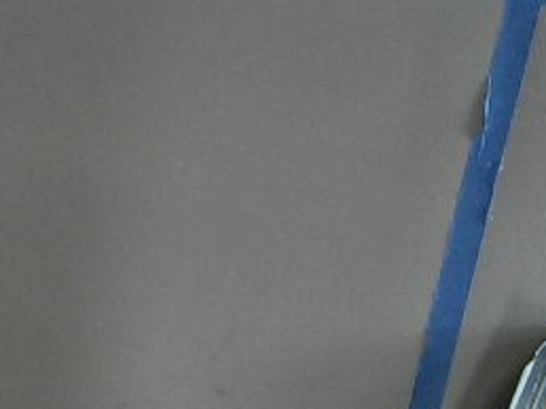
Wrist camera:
the point at (174,257) z-depth = 30 cm
the point at (536,45) depth = 30 cm
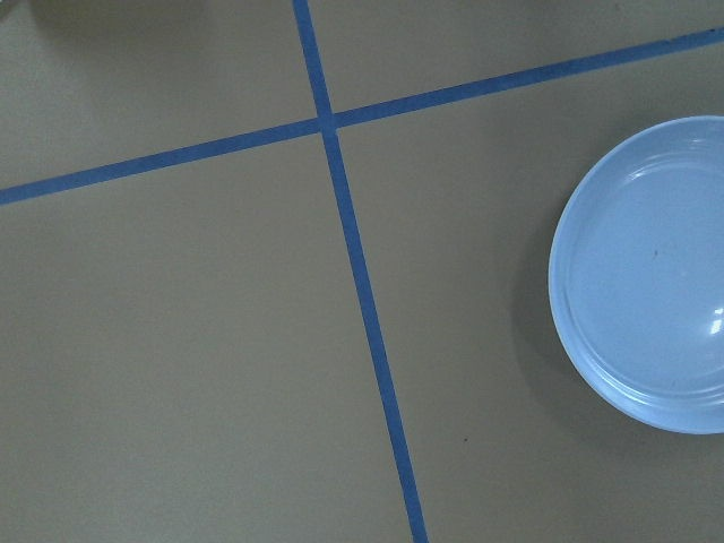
the light-blue plate at (646,272) z-depth = 35 cm
the point at (272,129) depth = 35 cm
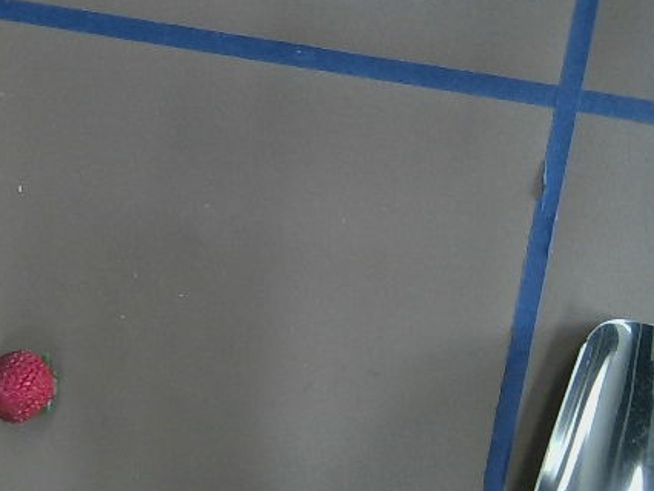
the strawberry at (20,388) z-depth = 30 cm
the point at (106,353) depth = 32 cm
